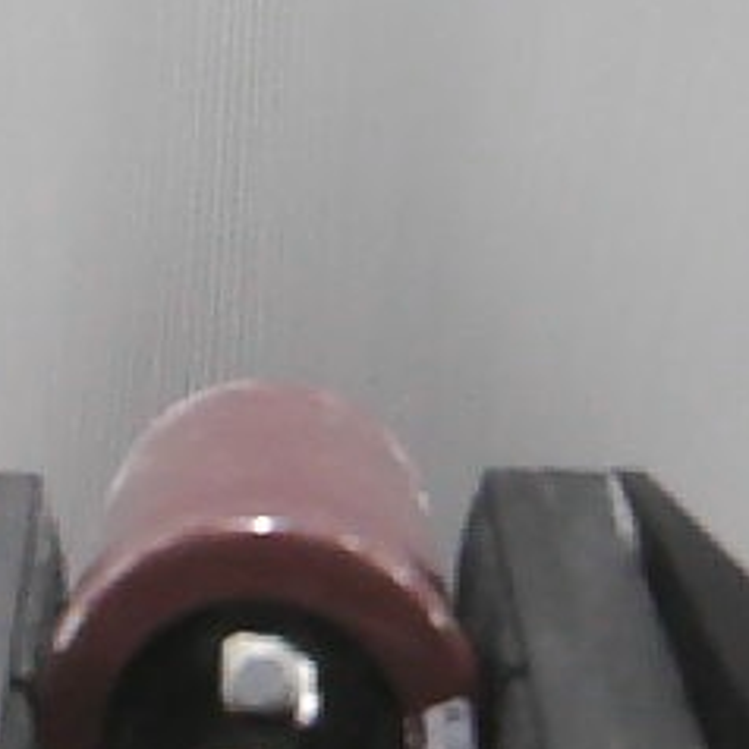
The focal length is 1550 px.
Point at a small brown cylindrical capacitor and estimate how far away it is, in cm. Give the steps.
Pixel: (262, 678)
Opposite edges: (45, 667), (476, 667)
Apparent span = 476 − 45 = 431 px
Real span ≈ 2.7 cm
Depth = focal length × real span ÷ apparent span = 1550 × 2.7 ÷ 431 = 9.7 cm
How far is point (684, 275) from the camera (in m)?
0.28
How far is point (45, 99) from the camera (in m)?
0.29
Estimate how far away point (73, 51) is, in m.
0.29
